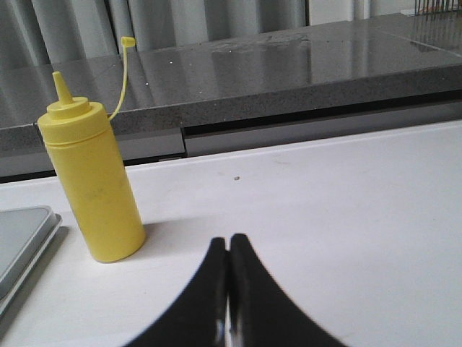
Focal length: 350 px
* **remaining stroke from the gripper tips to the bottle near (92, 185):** 20.7 centimeters
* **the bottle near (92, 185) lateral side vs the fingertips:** left
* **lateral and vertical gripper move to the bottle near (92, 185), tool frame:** left by 13.2 centimeters, then down by 6.4 centimeters
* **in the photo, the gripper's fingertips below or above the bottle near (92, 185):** below
